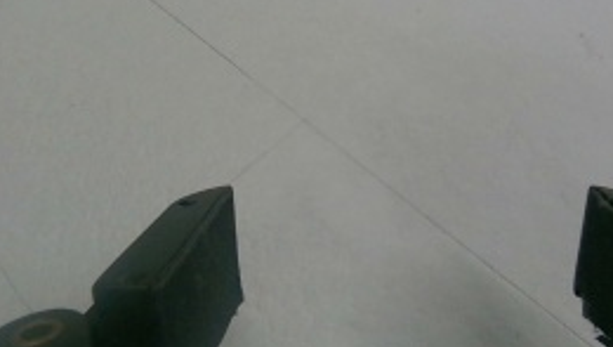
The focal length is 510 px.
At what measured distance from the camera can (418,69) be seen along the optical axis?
170 millimetres

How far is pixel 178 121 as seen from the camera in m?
0.173

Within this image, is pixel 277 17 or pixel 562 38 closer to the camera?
pixel 562 38

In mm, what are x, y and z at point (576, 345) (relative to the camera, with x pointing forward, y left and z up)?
(118, -67, -42)

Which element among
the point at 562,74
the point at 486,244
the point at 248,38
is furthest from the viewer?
the point at 248,38

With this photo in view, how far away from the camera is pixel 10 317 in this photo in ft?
0.477

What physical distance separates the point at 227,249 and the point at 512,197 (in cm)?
8.6

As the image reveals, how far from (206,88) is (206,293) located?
10.6cm

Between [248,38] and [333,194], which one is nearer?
[333,194]

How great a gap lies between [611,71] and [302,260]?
0.117 metres

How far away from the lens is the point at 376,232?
14.2cm

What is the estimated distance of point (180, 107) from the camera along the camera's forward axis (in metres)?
0.176

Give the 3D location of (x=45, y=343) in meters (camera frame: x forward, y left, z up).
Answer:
(0.064, 0.031, -0.021)

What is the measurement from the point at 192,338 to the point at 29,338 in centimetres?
2.1

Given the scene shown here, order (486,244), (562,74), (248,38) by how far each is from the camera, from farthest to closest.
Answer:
1. (248,38)
2. (562,74)
3. (486,244)

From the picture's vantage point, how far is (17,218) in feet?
0.531

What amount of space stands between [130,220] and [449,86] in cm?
10.7

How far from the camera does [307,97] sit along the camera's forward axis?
0.558 feet

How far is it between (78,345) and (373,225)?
0.092m

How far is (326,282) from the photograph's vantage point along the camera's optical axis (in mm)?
137

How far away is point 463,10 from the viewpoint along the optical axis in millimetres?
181

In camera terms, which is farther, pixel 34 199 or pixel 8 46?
pixel 8 46

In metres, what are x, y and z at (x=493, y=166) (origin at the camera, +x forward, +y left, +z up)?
(0.147, -0.056, 0.002)
